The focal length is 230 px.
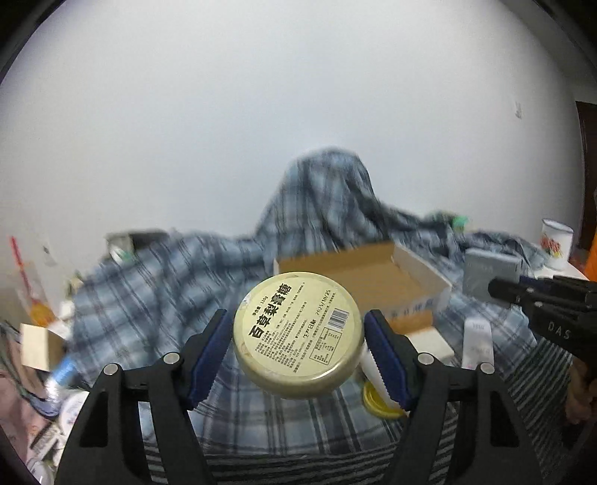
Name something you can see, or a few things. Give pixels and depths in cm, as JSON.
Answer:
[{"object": "white remote", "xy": [478, 343], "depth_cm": 18.6}, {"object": "round yellow tin", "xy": [299, 332], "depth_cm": 10.6}, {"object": "white bottle", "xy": [369, 369], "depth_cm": 17.8}, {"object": "plaid cloth", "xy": [157, 299], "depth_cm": 31.1}, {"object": "open cardboard box", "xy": [418, 276], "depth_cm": 35.7}, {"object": "yellow lid", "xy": [377, 403], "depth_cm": 16.6}]

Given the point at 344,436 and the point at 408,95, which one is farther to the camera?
the point at 408,95

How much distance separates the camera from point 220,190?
0.530 m

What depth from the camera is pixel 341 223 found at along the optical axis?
0.437 m

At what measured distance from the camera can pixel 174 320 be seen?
0.276m

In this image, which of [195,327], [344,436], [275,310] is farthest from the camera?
[195,327]

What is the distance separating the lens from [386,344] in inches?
3.18

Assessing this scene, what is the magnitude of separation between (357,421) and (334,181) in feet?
1.279

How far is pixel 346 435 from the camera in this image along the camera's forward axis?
0.488 ft

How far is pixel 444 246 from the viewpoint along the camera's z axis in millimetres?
397

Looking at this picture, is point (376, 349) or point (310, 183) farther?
point (310, 183)

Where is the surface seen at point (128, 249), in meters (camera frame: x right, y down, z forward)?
(-0.419, -0.007, 0.452)

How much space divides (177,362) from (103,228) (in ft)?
2.239

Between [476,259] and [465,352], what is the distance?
0.103m

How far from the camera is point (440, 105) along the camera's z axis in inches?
20.96

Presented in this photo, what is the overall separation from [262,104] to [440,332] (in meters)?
0.585

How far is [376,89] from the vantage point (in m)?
0.497

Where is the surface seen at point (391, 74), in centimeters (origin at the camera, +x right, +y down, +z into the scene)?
(27.4, -52.0, 48.1)
